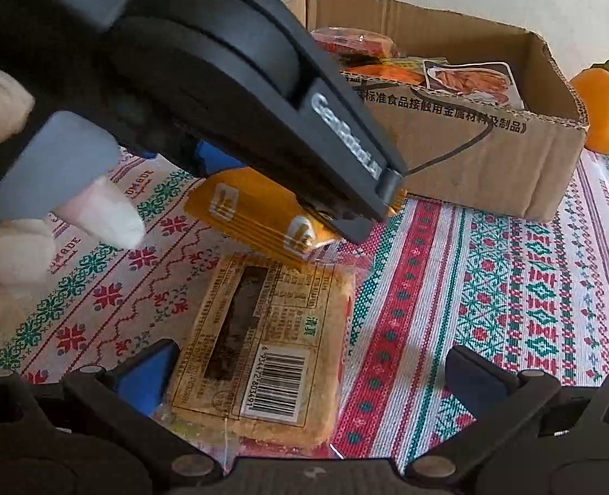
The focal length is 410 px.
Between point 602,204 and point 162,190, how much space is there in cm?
30.1

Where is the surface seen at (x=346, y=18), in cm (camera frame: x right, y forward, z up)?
(4.3, 38.4, 24.4)

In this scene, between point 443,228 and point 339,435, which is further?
point 443,228

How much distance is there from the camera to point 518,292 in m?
0.178

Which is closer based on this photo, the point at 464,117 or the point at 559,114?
the point at 464,117

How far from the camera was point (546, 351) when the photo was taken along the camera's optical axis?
5.94 inches

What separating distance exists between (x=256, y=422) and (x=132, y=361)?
0.041 metres

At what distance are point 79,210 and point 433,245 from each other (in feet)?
0.532

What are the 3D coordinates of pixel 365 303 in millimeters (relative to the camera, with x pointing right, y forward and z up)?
(26, 174, -24)

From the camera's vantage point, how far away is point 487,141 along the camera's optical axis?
0.181 metres

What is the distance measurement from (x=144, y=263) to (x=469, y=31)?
0.365 meters

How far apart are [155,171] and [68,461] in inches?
8.95

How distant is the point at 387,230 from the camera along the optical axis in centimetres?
20.7

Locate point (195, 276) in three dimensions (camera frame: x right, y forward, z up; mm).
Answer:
(-51, 186, -13)

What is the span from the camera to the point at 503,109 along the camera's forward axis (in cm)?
16.8

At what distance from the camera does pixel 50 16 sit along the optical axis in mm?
52

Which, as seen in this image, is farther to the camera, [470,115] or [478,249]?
[478,249]

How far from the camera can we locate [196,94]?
0.071 m

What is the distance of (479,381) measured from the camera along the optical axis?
103mm

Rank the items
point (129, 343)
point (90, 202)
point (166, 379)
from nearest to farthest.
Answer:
1. point (90, 202)
2. point (166, 379)
3. point (129, 343)

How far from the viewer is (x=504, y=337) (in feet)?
0.518

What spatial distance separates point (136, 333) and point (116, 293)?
28mm

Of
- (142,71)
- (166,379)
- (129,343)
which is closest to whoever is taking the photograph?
(142,71)
